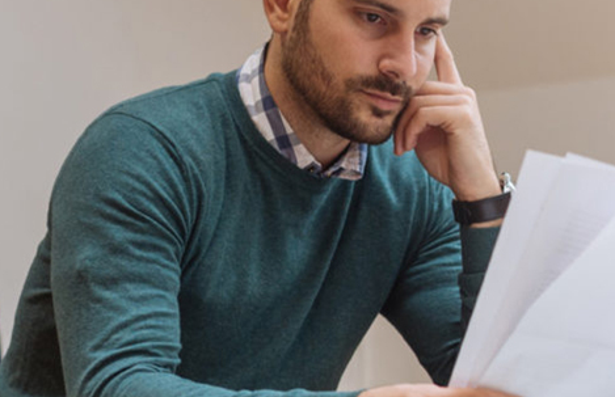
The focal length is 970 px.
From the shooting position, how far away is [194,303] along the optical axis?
1.02m

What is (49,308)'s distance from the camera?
100cm

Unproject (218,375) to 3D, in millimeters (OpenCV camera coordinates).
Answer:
(-96, 190, 1054)

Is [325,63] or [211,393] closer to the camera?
[211,393]

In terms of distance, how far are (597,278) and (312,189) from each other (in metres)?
0.54

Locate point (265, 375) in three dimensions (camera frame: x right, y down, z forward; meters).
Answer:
(-0.05, 0.20, 1.09)

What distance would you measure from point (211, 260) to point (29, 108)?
110 centimetres

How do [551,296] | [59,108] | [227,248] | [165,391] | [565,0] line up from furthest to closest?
[565,0]
[59,108]
[227,248]
[165,391]
[551,296]

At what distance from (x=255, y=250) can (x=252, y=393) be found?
0.31 metres

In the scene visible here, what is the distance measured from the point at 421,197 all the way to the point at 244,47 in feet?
5.37

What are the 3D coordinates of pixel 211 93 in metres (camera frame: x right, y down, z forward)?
(-0.11, -0.12, 1.11)

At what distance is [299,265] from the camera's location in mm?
1097

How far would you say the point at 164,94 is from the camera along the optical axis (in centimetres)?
106

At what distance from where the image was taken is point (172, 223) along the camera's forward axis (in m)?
0.95

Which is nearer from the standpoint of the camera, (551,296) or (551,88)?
(551,296)

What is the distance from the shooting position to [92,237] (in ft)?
2.87

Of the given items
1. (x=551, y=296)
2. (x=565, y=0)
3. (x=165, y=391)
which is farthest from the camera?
(x=565, y=0)

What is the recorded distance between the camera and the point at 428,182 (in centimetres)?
122

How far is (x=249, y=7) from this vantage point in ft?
9.20

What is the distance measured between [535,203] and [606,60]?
89.1 inches

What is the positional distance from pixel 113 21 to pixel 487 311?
69.9 inches

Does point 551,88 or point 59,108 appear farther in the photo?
point 551,88

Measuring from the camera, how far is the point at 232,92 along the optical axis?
1118 millimetres
